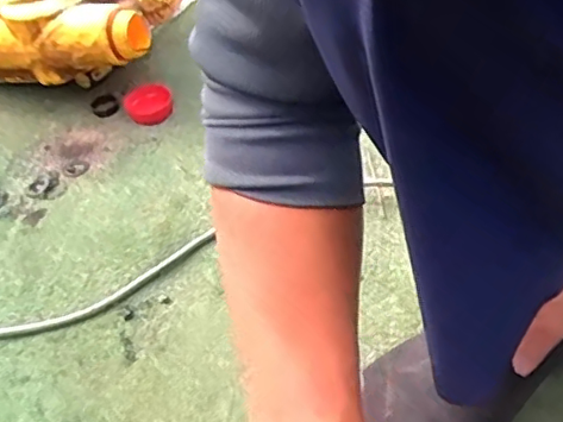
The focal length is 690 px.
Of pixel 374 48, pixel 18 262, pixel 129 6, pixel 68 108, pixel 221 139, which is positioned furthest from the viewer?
pixel 68 108

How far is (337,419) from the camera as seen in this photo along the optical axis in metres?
0.327

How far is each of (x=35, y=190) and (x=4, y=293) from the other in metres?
0.135

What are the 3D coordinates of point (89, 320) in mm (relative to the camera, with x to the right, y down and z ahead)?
(-163, 94, 594)

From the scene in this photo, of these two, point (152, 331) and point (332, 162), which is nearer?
point (332, 162)

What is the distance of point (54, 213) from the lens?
0.705 m

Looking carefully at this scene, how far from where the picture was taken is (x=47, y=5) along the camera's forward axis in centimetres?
73.5

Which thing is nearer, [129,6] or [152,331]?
[152,331]

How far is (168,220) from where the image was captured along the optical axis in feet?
2.177

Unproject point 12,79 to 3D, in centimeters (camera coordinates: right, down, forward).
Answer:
(-32.4, -15.9, 84.4)

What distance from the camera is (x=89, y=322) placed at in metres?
0.593

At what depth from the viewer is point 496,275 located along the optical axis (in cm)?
32.4

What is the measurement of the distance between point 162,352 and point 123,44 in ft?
1.102

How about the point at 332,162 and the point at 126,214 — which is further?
the point at 126,214

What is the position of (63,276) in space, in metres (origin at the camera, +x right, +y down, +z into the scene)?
(-0.199, 0.060, 0.639)

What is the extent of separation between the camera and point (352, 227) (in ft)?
1.160

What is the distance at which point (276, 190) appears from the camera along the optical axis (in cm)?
33.2

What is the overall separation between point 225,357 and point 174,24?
502 mm

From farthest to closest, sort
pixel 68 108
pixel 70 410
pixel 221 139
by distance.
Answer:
1. pixel 68 108
2. pixel 70 410
3. pixel 221 139

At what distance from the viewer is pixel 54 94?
0.835m

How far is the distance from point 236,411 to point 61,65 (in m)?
0.439

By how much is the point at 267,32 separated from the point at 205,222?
0.377 metres

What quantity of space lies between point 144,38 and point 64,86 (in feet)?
0.460
